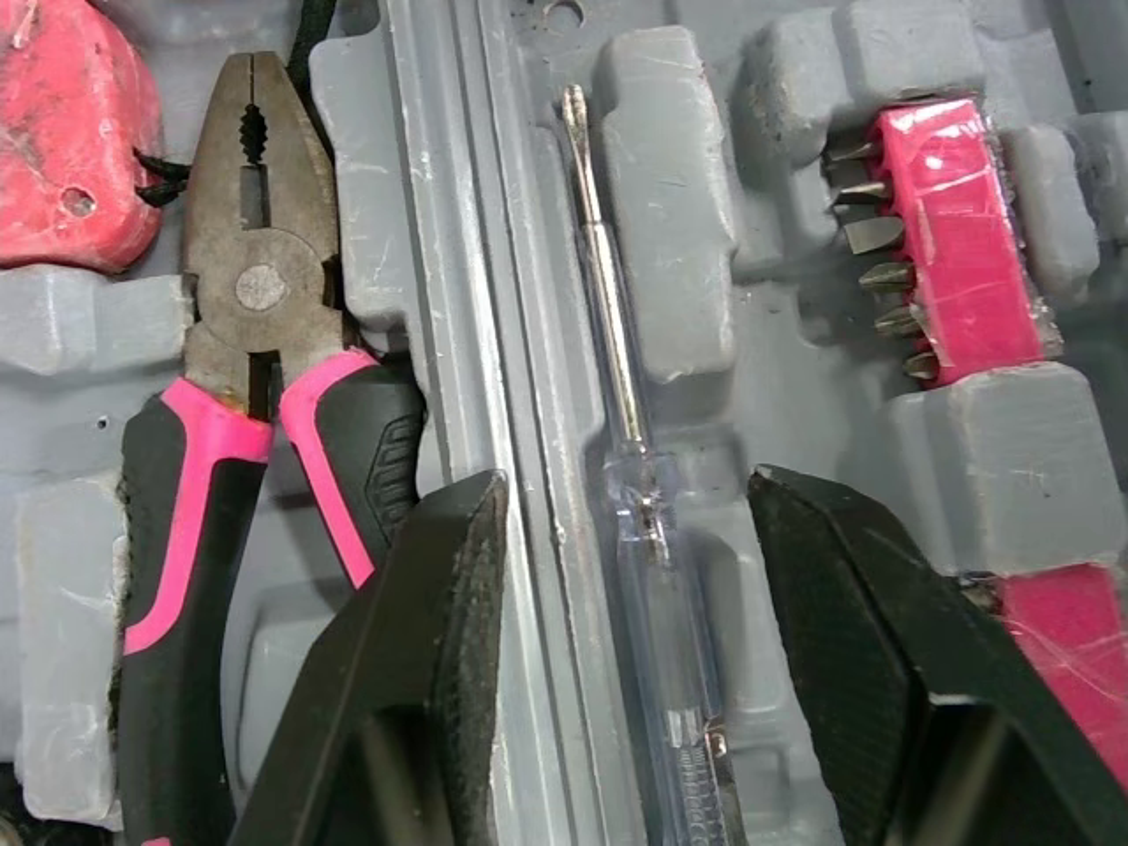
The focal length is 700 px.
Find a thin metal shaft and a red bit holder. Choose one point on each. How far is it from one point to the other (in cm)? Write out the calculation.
Thin metal shaft: at (608, 289), depth ≈ 11.4 cm
Red bit holder: at (957, 274), depth ≈ 10.9 cm
Difference in the image plane ≈ 5.5 cm
Depth difference = 11.4 − 10.9 = 0.5 cm
Straight-line distance = √(difference in the image plane² + depth difference²) = √(5.5² + 0.5²) = 5.5 cm
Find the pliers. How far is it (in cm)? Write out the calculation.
Location: (259, 212)
Edge pixels: (123, 441), (415, 467)
Size in the image = √((415 − 123)² + (467 − 441)²) = 293 px
Real size ≈ 4.7 cm
Distance = focal length × real size / size in the image = 700 × 4.7 / 293 = 11.2 cm
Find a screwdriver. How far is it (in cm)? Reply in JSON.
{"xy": [672, 651], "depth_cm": 10.8}
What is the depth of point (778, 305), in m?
0.120
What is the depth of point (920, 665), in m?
0.059
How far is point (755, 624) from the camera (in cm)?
10.9
